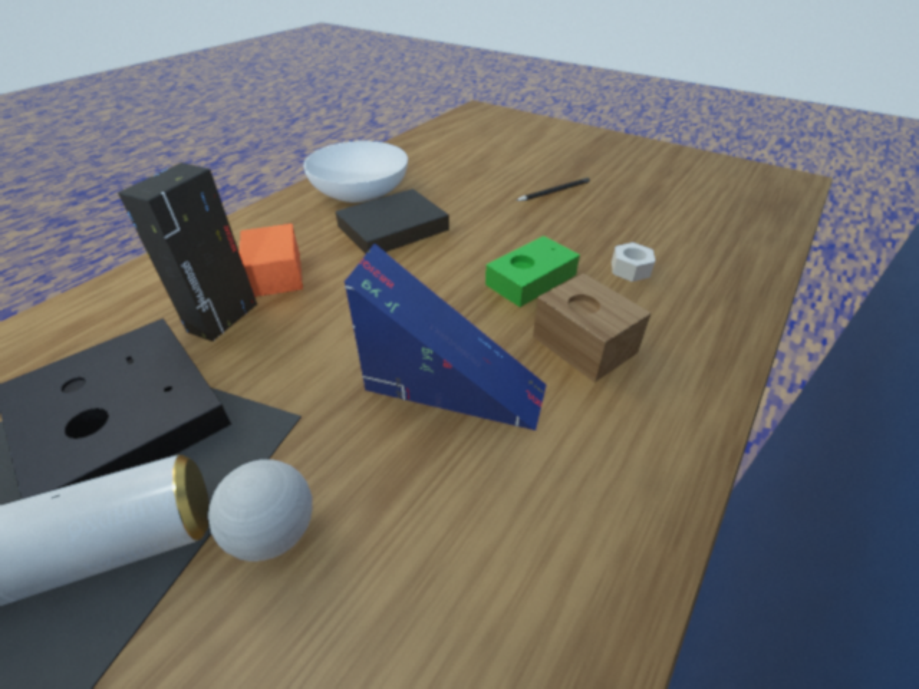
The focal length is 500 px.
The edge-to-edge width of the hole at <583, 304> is 2.7 centimetres.
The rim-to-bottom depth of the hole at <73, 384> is 0.4 centimetres.
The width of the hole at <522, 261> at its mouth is 2.5 centimetres.
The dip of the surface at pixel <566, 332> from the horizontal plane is 90°.
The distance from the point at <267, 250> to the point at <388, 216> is 14.9 centimetres.
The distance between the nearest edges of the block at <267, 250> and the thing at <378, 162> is 9.6 centimetres.
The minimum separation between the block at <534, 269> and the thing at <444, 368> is 9.4 centimetres.
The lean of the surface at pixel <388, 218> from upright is 90°.
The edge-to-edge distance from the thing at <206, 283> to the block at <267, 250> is 0.5 centimetres.
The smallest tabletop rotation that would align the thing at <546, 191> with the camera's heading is 60°.
